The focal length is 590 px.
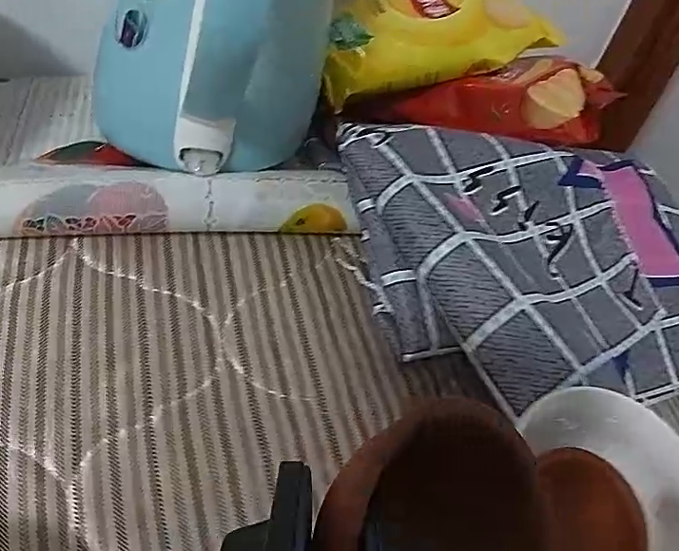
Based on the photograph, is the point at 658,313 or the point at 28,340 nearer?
the point at 28,340

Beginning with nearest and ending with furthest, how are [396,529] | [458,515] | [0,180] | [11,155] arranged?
[396,529] < [458,515] < [0,180] < [11,155]

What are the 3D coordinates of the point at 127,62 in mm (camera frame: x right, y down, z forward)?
(-118, -122, 299)

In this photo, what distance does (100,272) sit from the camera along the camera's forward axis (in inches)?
11.04

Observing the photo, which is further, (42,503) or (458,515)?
(42,503)

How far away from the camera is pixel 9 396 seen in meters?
0.218

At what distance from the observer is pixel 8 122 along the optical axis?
13.65 inches

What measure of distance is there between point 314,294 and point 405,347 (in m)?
0.058

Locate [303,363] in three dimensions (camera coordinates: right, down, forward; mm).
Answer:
(-17, 42, 278)

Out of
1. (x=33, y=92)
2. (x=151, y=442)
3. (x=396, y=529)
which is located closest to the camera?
(x=396, y=529)

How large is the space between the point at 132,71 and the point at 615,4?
1.604 feet

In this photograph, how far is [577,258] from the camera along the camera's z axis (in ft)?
1.116

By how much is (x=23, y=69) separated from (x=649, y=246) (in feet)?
1.584

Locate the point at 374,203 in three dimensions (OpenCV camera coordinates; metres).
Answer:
(0.018, -0.037, 0.302)

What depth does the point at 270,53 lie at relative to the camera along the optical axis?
0.991 ft

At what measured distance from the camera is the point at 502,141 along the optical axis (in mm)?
344

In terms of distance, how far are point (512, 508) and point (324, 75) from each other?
0.317m

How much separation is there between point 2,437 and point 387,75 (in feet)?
1.050

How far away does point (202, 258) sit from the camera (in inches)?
12.09

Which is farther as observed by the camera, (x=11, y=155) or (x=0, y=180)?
(x=11, y=155)

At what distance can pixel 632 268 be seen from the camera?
349 mm

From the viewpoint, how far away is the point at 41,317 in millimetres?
251

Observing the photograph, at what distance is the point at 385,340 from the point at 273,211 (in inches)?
3.62
